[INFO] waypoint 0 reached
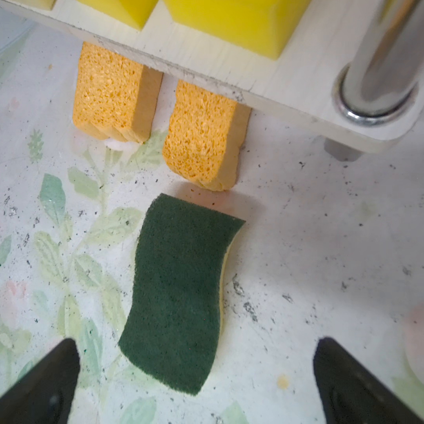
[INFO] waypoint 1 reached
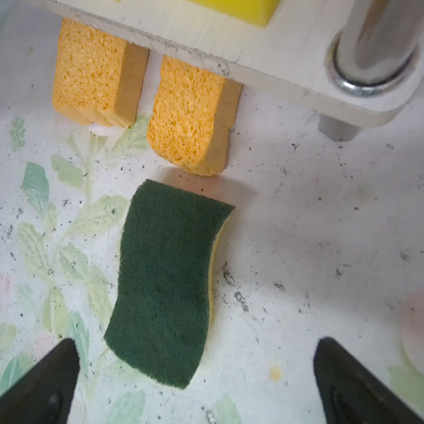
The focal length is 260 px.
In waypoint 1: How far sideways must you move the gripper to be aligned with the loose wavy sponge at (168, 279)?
0.017 m to the left

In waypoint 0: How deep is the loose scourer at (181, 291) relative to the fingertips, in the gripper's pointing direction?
~0.073 m

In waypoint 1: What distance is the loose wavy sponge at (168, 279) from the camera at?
~0.169 m

